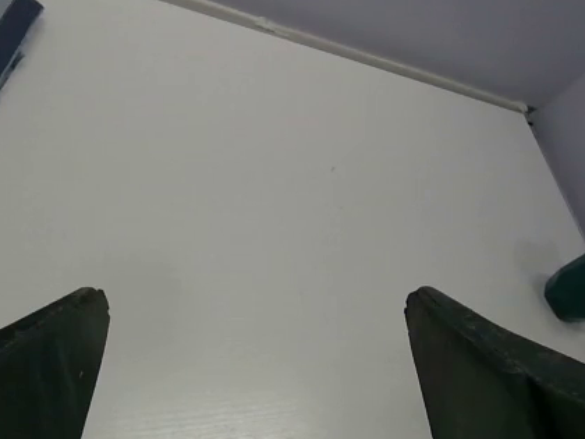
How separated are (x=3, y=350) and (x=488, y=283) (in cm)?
60.8

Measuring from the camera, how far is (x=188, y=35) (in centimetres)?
59.0

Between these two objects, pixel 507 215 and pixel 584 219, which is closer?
pixel 507 215

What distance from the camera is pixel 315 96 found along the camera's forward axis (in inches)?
25.42

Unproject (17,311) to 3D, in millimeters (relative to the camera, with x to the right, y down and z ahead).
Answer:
(-184, 62, 357)

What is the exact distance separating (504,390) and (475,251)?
0.592m

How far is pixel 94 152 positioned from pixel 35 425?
0.375m

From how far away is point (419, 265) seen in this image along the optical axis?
1.921 feet

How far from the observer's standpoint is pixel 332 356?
0.469 metres

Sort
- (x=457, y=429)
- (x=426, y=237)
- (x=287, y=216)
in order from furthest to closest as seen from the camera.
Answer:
(x=426, y=237)
(x=287, y=216)
(x=457, y=429)

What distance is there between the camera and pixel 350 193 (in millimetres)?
586

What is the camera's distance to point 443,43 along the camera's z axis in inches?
31.27

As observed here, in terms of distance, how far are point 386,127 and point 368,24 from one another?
0.504 ft

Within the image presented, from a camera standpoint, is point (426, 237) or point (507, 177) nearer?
point (426, 237)

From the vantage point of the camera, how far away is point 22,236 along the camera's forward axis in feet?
1.259

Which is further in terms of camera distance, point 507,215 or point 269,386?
point 507,215

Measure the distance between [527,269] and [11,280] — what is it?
589mm

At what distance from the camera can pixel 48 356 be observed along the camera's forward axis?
110mm

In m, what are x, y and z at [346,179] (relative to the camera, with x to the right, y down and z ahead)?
(0.058, -0.043, 0.595)

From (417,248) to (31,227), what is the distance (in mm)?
386

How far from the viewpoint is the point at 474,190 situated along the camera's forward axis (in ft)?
2.363

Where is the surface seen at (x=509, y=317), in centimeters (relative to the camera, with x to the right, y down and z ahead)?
(24.7, 11.1, 62.2)

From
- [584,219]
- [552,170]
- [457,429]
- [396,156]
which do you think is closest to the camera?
[457,429]
